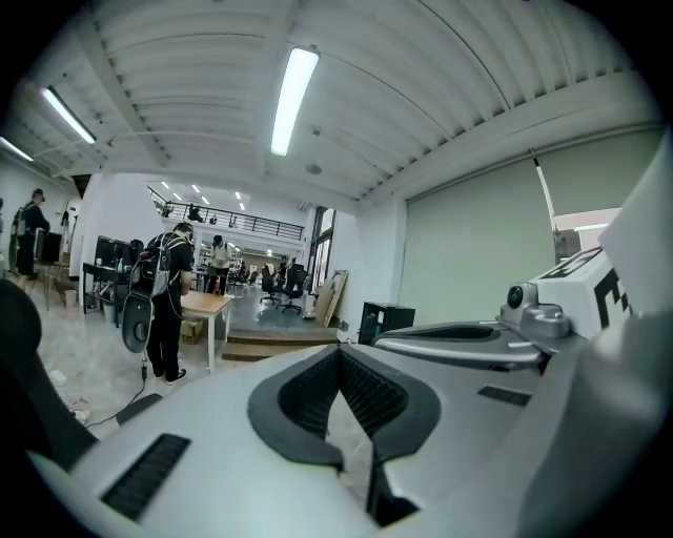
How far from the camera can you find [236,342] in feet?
7.319

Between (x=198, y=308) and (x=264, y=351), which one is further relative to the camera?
(x=264, y=351)

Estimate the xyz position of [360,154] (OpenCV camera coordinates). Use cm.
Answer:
(35.6, -176.7, 212.9)

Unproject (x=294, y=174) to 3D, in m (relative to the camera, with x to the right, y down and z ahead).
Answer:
(-0.822, -1.841, 2.777)

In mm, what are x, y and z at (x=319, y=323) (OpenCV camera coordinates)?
(-449, 1356, 3826)

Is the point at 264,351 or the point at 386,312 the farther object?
the point at 264,351

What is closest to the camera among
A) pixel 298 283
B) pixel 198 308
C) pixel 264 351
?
pixel 198 308

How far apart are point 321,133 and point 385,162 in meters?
1.080

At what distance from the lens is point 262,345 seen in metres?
2.398

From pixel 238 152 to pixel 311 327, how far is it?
147.40 inches

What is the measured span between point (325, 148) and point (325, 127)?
408 mm

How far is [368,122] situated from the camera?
1.498 metres

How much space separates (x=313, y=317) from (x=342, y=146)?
153.47 inches

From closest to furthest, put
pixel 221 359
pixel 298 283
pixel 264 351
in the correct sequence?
pixel 221 359 < pixel 264 351 < pixel 298 283

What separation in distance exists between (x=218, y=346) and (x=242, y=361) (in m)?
0.560

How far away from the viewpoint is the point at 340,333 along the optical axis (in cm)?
336.8

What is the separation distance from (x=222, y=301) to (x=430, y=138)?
3572 millimetres

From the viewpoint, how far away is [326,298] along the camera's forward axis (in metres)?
4.024

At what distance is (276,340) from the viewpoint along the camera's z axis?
8.300ft

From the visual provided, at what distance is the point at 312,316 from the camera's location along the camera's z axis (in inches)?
164.08

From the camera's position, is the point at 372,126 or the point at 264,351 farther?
the point at 264,351

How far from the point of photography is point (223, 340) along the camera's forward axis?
7.231 feet

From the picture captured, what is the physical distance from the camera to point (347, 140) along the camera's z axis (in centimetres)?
185.3
